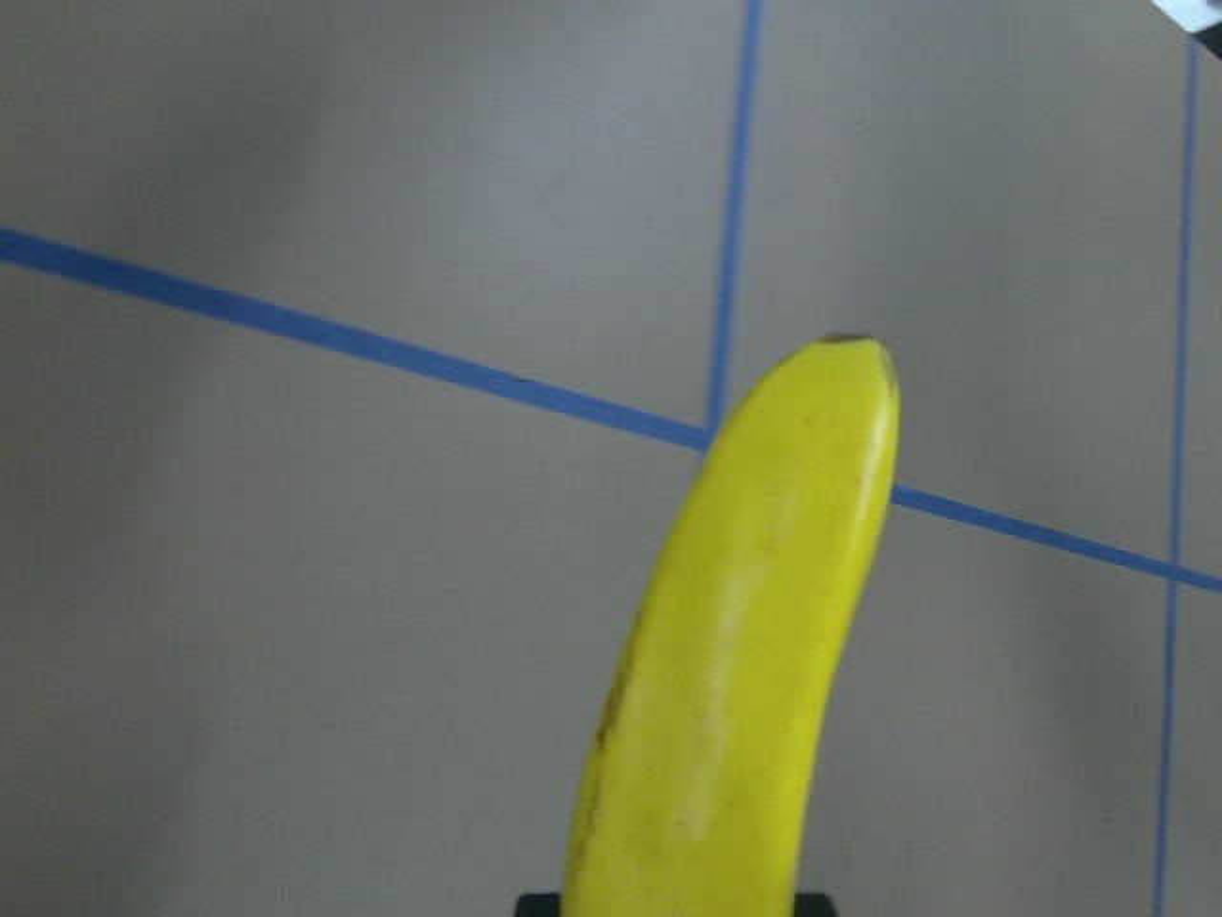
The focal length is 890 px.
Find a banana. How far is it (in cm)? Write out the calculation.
Position in the image: (697, 774)
Edges: (641, 609), (839, 656)
Size in the image = √((839 − 641)² + (656 − 609)²) = 204 px
Actual size ≈ 3.3 cm
Distance from the camera = focal length × actual size ÷ size in the image = 890 × 3.3 ÷ 204 = 14.4 cm
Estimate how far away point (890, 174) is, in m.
0.47
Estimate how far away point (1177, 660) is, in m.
0.59
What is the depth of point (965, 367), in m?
0.49
